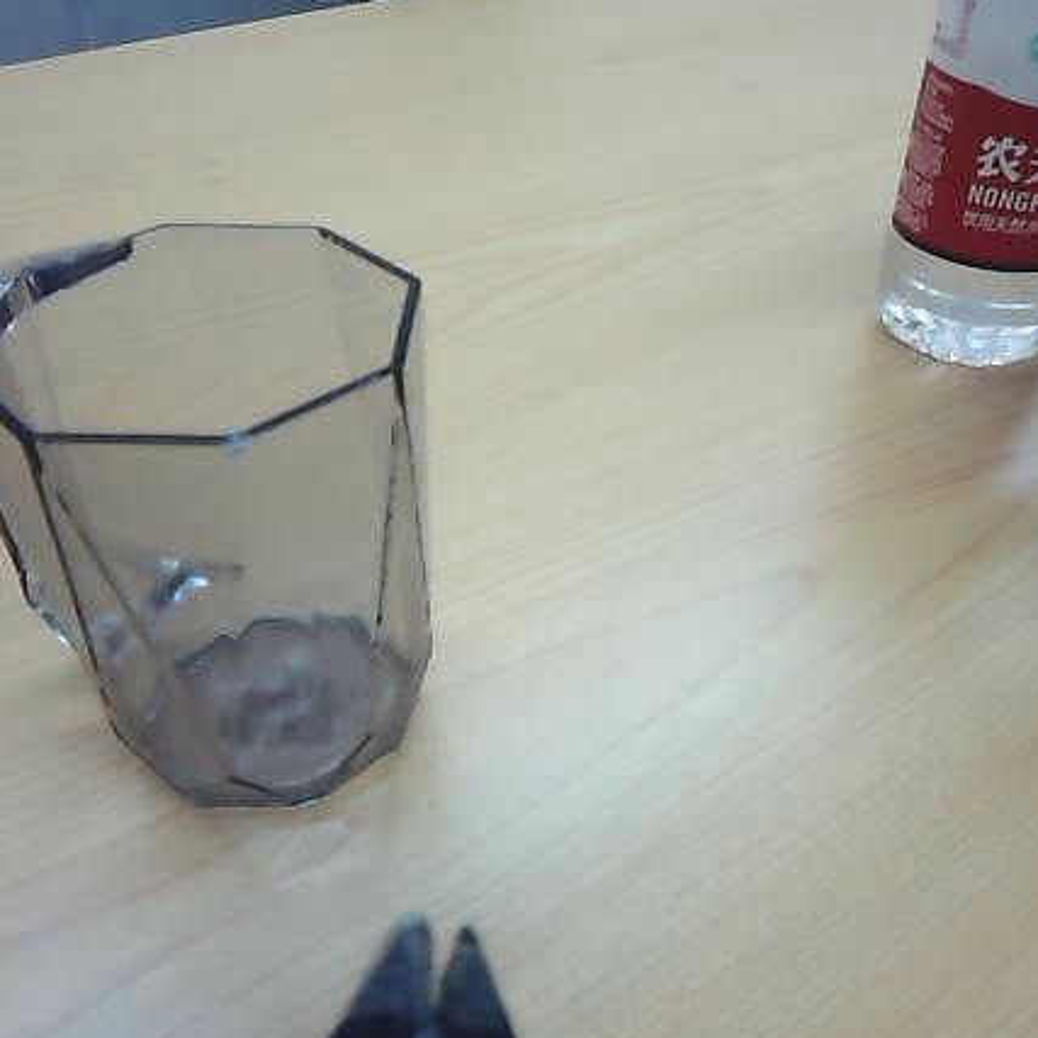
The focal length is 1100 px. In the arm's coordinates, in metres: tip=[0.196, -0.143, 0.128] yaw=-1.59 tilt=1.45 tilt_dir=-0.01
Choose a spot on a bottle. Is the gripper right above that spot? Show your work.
Bottle: at (1014, 144)
Going straight down, the gripper lands: below the image
Gap right in the image ≈ 0.146 m
Gap up in the image ≈ 0.282 m
Image right, in the arm's axes = (cos(yaw), sin(yaw)) = (cos(-1.59), sin(-1.59)) = (-0.019, -1.000)
Image up, in the arm's axes = (-sin(yaw), cos(yaw)) = (1.000, -0.019)
Move = gap right * image right + gap up * image up = 0.146 * (-0.019, -1.000) + 0.282 * (1.000, -0.019) = (0.279, -0.151) m
Goal = tip + move = (0.196, -0.143) + (0.279, -0.151) = (0.475, -0.294) m
Distance to move = sqrt(0.279^2 + (-0.151)^2) = 0.317 m
Lined up (within 0.02 m)? 0.317 >= 0.02, so no
